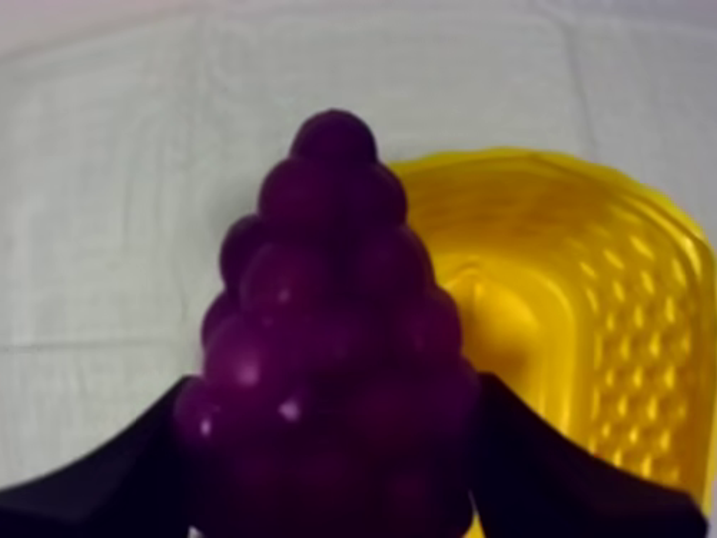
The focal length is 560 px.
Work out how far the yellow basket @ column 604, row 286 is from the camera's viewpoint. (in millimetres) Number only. 249
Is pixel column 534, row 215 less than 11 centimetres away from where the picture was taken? no
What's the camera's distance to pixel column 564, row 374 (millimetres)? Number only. 273
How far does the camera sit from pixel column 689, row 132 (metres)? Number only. 0.298
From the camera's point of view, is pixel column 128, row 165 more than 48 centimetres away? no
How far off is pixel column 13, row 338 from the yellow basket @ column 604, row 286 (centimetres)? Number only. 32.6
